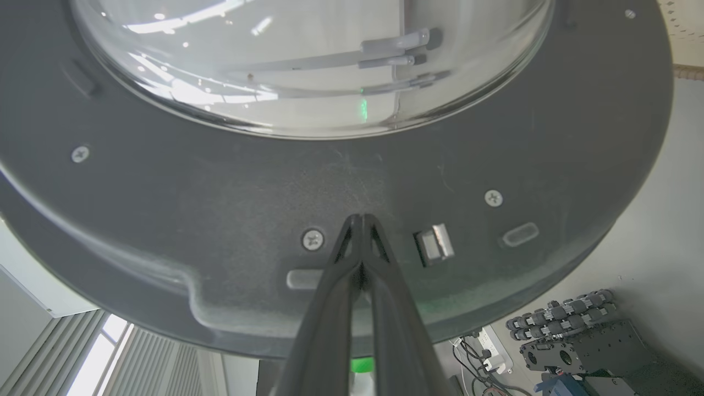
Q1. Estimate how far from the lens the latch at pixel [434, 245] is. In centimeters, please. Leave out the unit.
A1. 12.1

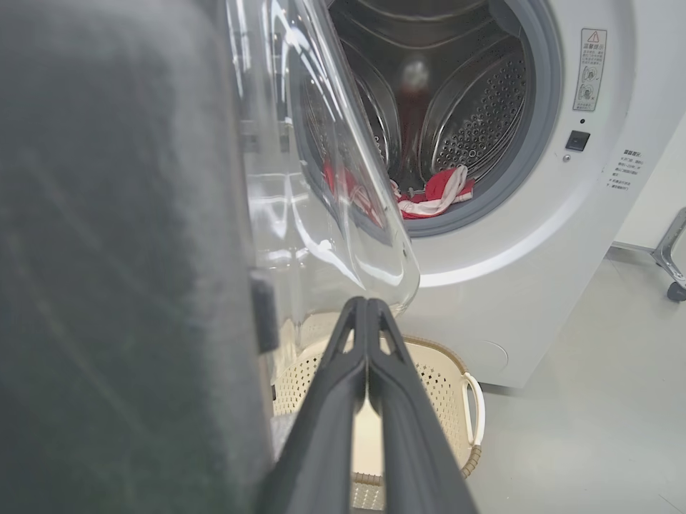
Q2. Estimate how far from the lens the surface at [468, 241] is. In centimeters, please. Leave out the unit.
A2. 47.2

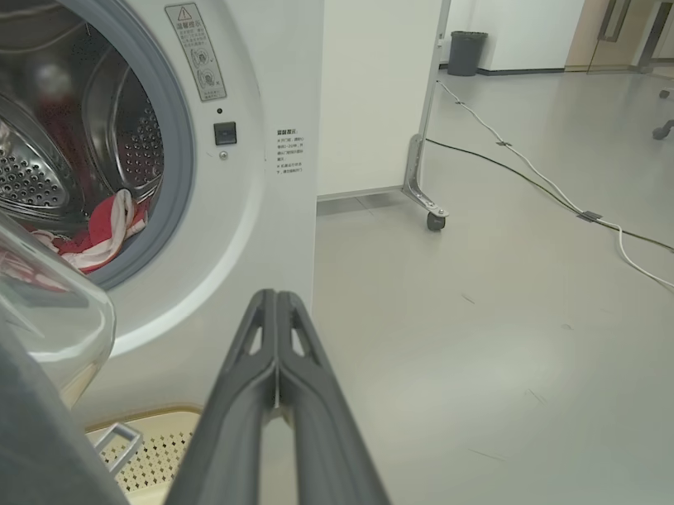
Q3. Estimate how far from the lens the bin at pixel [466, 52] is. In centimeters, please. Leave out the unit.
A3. 304.3

